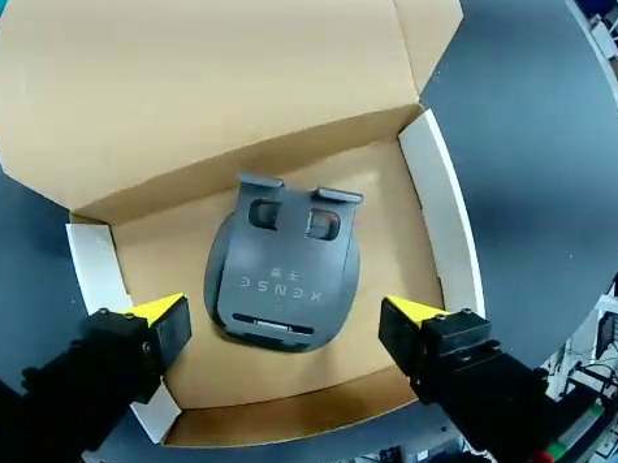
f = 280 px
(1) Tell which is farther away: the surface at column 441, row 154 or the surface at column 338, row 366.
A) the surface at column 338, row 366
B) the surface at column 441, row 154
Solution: A
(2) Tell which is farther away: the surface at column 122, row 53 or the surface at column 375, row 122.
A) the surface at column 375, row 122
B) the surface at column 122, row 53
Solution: A
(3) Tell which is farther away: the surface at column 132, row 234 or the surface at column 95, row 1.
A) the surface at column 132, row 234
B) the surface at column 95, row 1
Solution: A
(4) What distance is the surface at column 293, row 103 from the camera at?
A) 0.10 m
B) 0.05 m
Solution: A
